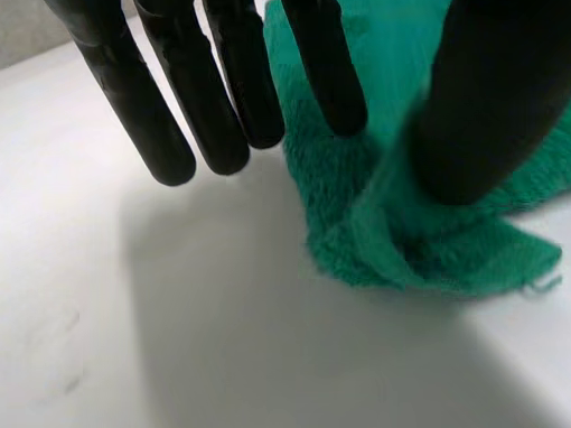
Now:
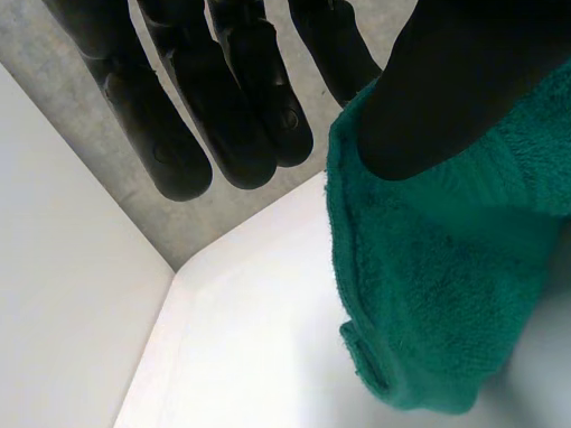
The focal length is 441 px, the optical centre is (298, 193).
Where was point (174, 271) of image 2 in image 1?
out of view
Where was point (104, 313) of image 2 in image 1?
out of view
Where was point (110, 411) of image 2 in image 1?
out of view
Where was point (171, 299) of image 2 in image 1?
out of view
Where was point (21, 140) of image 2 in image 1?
out of view
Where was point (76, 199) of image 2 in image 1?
out of view
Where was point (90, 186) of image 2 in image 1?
out of view
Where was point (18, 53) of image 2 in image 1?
out of view
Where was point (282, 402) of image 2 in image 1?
out of view
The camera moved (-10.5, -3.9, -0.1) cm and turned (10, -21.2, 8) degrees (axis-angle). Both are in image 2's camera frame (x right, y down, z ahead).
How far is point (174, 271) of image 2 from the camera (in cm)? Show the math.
In image 1: out of view, so can't triangulate
Depth ~ 69.9 cm
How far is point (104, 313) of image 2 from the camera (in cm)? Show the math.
In image 1: out of view, so can't triangulate
Depth ~ 49.6 cm
